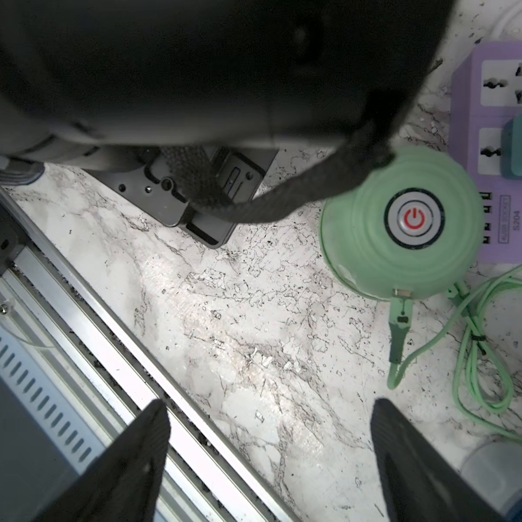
Please estimate how far the mint green grinder at pixel <403, 226> lies ahead of the gripper tips along its pointing axis. Roughly is fine.
About 78 mm.
Please estimate how far the purple power strip at pixel <496, 149> lies ahead of the gripper tips along its pointing axis. Roughly is fine.
About 173 mm.
on the wrist cam picture how far up or down is the purple power strip at pixel <496, 149> from where the fingers aim
Roughly is fine.
Up 54 mm.
The mint green grinder at pixel <403, 226> relative to the end effector axis, up/down, as seen from the wrist camera? Roughly is fine.
Up 32 mm.
